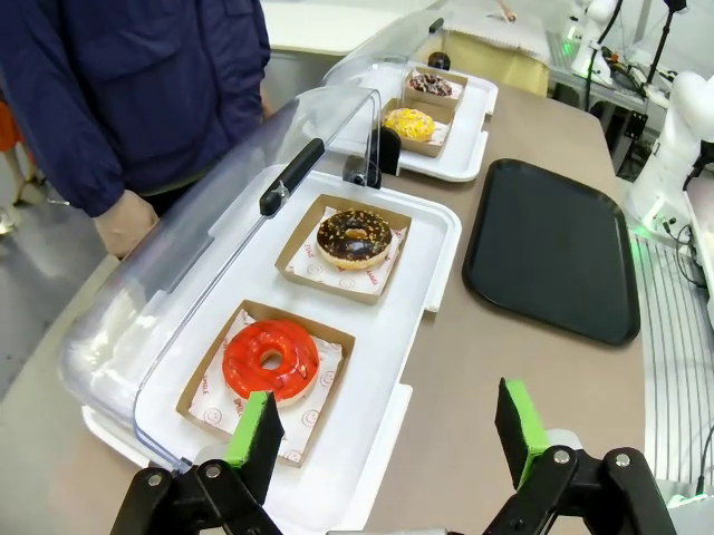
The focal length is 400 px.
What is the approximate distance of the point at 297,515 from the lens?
313 millimetres

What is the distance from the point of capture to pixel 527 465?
95mm

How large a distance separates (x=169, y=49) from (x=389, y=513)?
632 mm

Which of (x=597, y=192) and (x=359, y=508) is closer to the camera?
(x=359, y=508)

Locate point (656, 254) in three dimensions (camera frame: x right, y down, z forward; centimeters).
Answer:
(71.6, -4.5, 78.0)

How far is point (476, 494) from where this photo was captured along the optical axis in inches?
13.19

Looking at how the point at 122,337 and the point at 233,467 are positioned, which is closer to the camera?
the point at 233,467

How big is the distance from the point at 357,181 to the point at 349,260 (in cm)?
14.2

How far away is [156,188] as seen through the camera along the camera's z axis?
0.615 meters

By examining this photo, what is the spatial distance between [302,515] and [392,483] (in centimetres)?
8.8

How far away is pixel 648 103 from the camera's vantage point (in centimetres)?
119.3

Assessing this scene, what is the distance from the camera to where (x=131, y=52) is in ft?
1.424

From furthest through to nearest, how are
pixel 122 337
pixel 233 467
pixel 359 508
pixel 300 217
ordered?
pixel 300 217 > pixel 359 508 > pixel 122 337 > pixel 233 467

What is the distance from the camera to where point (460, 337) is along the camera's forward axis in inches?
17.73

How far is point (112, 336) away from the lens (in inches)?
9.08

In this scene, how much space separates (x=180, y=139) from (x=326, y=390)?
1.477 feet

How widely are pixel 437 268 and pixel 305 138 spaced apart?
0.237m

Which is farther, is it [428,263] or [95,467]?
[428,263]

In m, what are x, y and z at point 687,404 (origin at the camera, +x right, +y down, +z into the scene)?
(0.611, 0.241, 0.538)

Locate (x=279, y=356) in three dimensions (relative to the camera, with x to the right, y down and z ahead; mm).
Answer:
(-78, 83, 397)

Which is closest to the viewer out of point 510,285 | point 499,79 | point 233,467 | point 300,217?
point 233,467

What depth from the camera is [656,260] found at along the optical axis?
76.7cm

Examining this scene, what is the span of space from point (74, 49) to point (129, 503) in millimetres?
575
